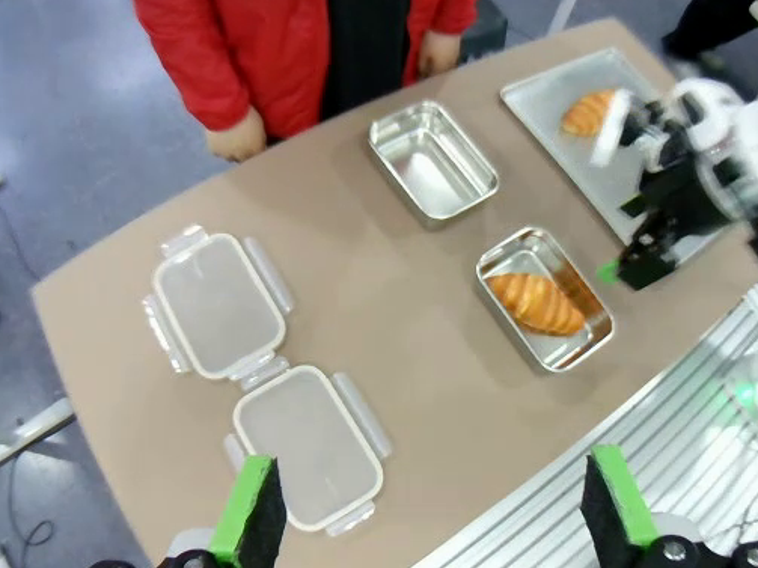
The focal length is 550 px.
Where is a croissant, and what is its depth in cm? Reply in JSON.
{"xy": [532, 299], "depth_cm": 70.6}
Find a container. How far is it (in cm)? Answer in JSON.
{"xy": [532, 252], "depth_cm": 76.6}
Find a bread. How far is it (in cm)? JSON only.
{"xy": [582, 121], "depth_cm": 84.3}
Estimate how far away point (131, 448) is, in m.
0.608
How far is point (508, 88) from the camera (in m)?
0.869
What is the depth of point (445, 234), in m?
0.769
